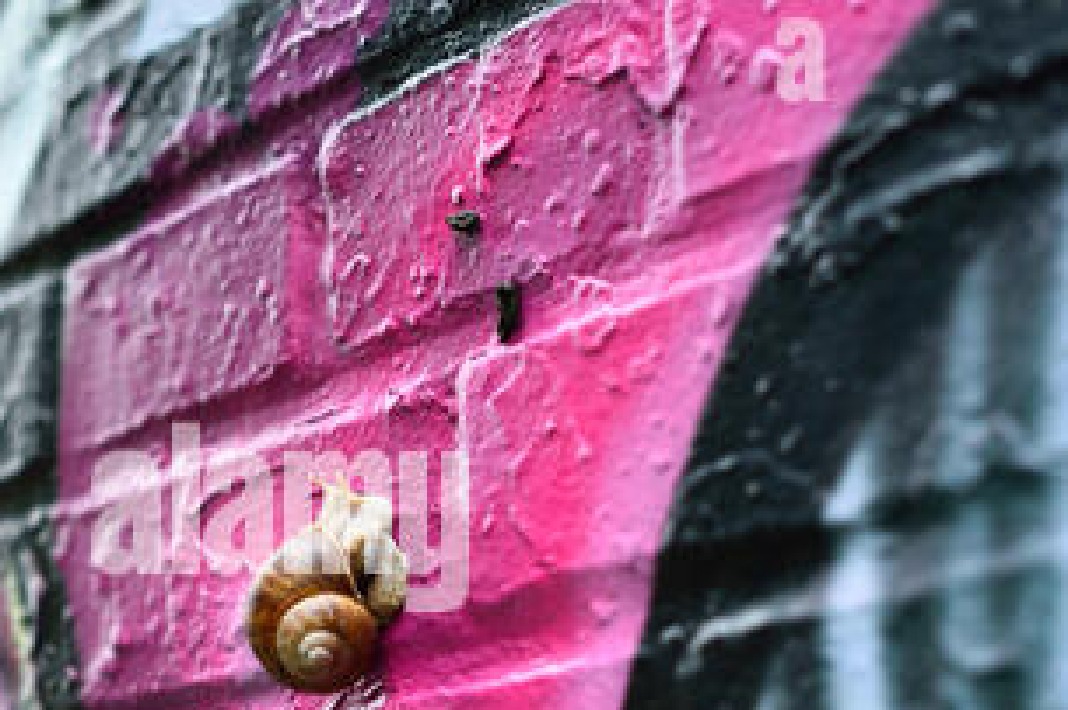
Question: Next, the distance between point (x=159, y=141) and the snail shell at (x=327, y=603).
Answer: approx. 15.3 cm

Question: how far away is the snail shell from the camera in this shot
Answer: approx. 72.0 cm

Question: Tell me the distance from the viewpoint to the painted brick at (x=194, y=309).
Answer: approx. 79.2 cm

